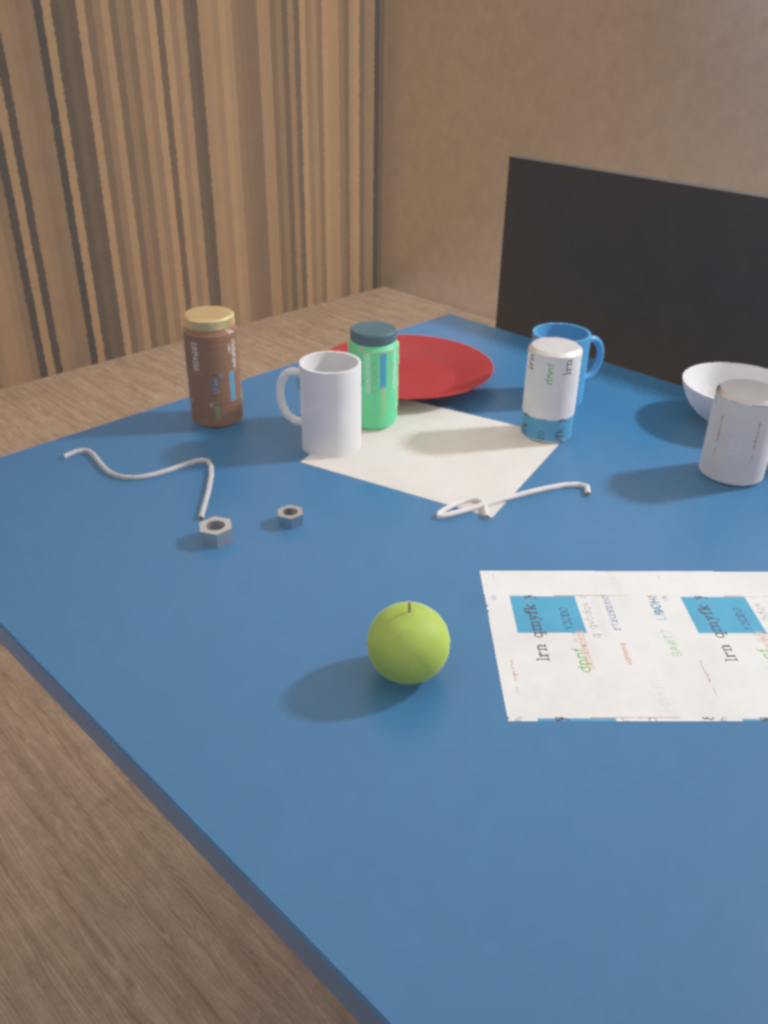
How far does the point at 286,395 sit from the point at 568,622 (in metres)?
0.602

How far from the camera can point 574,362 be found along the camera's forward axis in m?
1.076

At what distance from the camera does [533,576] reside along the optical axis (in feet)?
2.863

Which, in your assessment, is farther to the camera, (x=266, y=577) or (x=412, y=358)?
(x=412, y=358)

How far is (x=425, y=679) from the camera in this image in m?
0.717

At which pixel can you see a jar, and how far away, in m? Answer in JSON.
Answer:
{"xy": [213, 366], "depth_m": 1.104}

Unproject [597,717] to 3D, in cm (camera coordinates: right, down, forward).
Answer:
(17.1, 16.5, 70.4)

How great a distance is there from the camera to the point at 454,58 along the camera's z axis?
3.893 metres

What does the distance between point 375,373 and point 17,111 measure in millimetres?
2682

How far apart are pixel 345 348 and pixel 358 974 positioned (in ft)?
3.267

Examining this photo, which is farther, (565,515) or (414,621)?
(565,515)

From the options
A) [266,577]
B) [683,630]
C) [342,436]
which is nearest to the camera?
[683,630]

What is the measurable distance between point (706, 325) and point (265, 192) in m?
2.995

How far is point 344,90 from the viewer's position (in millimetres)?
4056

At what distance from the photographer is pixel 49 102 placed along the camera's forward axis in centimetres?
317.1

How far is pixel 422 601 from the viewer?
32.87 inches

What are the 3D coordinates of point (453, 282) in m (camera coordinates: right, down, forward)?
(0.345, -1.138, 4.356)

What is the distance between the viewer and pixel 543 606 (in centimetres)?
83.0
